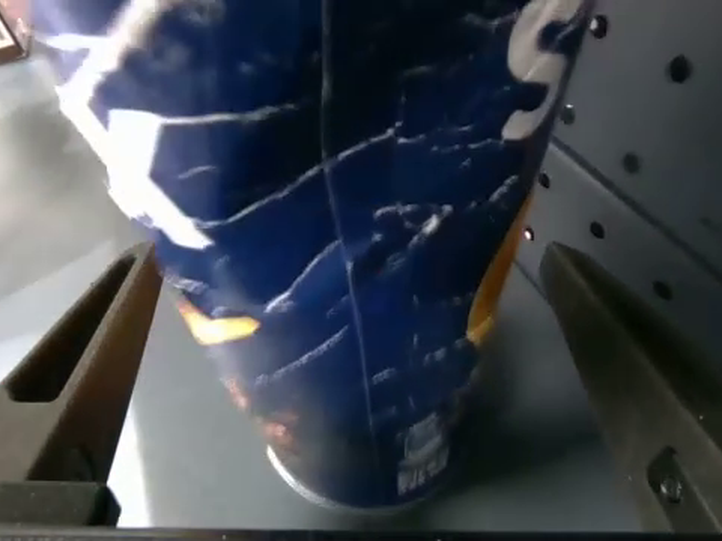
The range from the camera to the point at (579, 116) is 14.1 centimetres.
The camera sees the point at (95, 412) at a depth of 8.2 centimetres.
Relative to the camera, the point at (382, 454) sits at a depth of 11.0 centimetres.
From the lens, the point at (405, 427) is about 10.2 centimetres away.
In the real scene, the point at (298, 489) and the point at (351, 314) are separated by 9.6 centimetres, point to point.
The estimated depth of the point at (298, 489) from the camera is 14.5 centimetres.
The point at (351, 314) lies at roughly 7.1 centimetres from the camera.
